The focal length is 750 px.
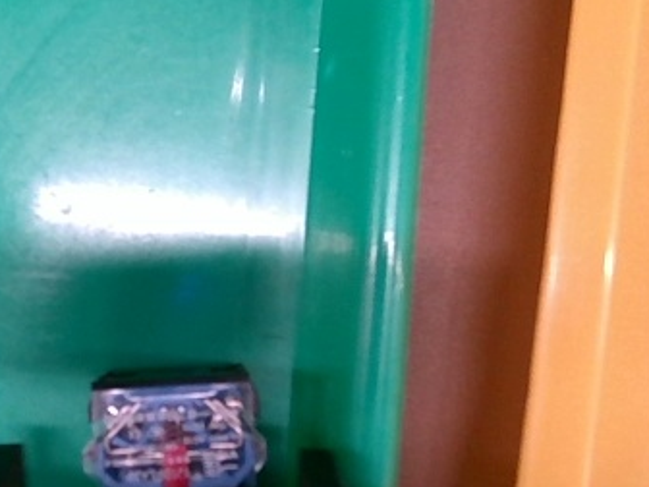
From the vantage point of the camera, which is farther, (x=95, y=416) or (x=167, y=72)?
(x=167, y=72)

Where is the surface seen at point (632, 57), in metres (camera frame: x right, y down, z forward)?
(0.064, -0.039, 0.165)

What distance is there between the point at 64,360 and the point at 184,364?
29mm

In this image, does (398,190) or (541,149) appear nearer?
(398,190)

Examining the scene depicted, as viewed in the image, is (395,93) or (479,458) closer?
(395,93)

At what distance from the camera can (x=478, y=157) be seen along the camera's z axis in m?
0.189

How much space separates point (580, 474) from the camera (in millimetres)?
162

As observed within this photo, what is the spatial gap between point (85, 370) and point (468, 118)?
0.111 m

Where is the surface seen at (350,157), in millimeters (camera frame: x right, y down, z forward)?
(6, -20, 172)

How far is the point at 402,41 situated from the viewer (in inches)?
6.48

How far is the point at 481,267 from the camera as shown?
18.9 centimetres

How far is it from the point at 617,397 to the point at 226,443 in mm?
98

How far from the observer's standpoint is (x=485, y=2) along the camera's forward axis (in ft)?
0.625

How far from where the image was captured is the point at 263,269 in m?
0.180

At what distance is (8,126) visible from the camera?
0.172 meters

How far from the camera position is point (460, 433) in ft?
0.611

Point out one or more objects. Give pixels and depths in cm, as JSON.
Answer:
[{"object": "button", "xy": [172, 455], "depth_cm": 14.9}]
